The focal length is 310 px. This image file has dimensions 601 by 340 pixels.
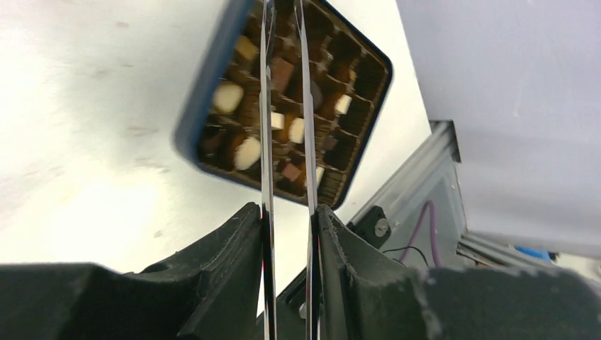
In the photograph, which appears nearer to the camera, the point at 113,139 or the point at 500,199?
the point at 113,139

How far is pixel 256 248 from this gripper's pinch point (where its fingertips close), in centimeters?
3.2

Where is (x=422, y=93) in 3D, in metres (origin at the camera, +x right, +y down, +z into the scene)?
(0.207, -0.136, 0.513)

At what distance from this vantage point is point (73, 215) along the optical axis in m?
0.252

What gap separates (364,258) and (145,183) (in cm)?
25.3

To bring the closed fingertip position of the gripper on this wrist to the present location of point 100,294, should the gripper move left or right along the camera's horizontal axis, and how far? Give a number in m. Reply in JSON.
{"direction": "left", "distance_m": 0.018}

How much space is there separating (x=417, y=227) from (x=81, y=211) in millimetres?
503

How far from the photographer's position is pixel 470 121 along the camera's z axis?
508mm

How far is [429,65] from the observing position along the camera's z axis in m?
0.472

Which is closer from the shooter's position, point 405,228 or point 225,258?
point 225,258

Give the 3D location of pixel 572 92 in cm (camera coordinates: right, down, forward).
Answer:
(34.9, -10.4, 38.7)

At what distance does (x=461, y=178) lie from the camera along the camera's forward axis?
0.597 meters

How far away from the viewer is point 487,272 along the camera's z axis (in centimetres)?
3.2

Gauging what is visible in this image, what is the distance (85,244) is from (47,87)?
0.429 feet

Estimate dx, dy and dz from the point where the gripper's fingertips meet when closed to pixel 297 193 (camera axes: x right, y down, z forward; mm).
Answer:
(4, 4, 173)

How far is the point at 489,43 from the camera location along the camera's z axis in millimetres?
405

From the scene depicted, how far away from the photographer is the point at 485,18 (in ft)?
1.267

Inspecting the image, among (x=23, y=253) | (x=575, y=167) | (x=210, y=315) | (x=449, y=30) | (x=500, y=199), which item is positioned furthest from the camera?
(x=500, y=199)

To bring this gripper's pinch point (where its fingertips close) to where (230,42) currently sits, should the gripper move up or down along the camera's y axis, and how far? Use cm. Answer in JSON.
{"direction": "up", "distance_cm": 11.9}

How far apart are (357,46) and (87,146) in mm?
267

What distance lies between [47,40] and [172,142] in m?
0.113

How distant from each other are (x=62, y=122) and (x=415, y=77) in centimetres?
43.1

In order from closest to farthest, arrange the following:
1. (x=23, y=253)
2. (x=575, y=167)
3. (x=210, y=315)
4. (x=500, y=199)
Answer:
(x=210, y=315), (x=23, y=253), (x=575, y=167), (x=500, y=199)

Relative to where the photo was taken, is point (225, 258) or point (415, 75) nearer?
point (225, 258)

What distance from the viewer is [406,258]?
55.8 cm

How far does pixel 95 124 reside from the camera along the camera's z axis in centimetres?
24.6

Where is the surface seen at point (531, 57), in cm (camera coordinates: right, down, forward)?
(29.8, -14.9, 38.8)
